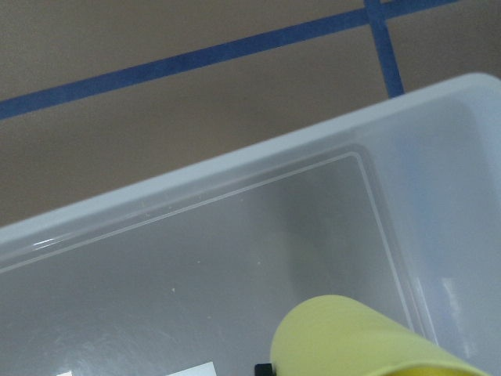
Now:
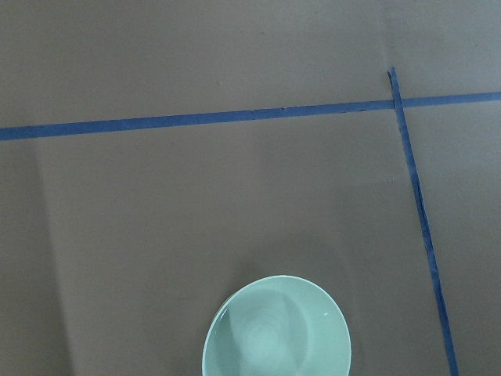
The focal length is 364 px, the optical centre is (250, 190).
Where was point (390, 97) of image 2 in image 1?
out of view
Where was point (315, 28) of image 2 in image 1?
out of view
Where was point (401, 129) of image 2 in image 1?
out of view
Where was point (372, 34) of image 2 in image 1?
out of view
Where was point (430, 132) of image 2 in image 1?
out of view
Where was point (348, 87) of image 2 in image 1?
out of view
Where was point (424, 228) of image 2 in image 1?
out of view
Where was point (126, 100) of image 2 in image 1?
out of view
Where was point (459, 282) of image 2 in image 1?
out of view
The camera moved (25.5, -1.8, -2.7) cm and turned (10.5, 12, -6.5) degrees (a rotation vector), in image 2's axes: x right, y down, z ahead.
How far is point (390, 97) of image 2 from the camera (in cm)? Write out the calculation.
Match in image 1: out of view, so can't triangulate
Depth by eye ≈ 38.9 cm
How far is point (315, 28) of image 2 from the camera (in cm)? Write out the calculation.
Match in image 1: out of view, so can't triangulate
Depth by eye ≈ 37.2 cm
